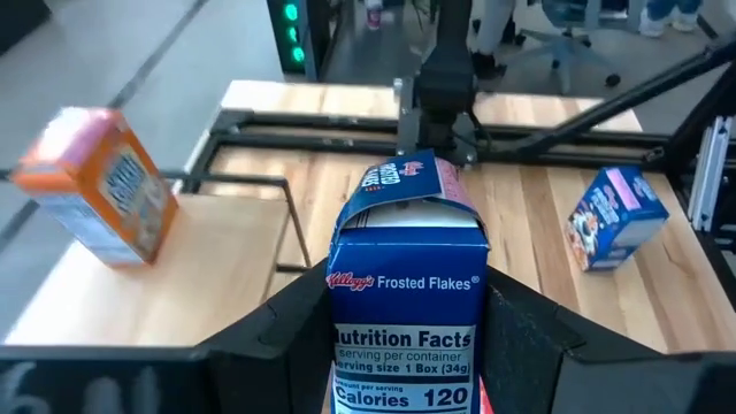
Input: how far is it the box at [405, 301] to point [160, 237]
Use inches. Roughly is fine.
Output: 13 inches
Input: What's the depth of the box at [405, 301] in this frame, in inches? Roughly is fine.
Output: 3 inches
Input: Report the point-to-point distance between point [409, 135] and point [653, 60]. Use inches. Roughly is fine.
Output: 92 inches
